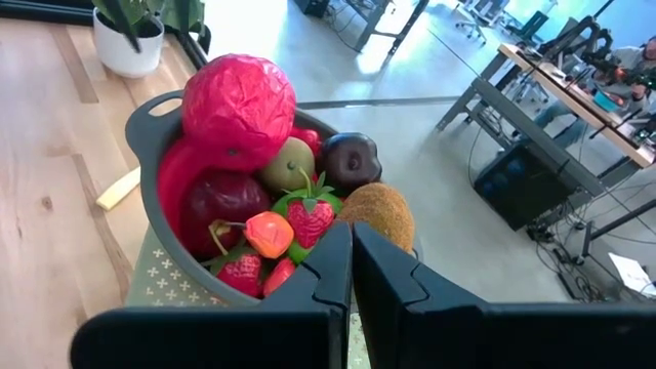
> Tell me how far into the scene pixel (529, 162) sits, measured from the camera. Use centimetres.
It's 230.4 centimetres away.
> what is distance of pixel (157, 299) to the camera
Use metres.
Estimated at 0.237 metres.
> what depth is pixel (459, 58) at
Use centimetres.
About 467.5 centimetres.
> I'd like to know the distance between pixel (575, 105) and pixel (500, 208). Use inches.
Roughly 33.5 inches in a straight line.
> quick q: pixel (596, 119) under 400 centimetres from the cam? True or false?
true
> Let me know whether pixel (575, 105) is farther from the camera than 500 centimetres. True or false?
false
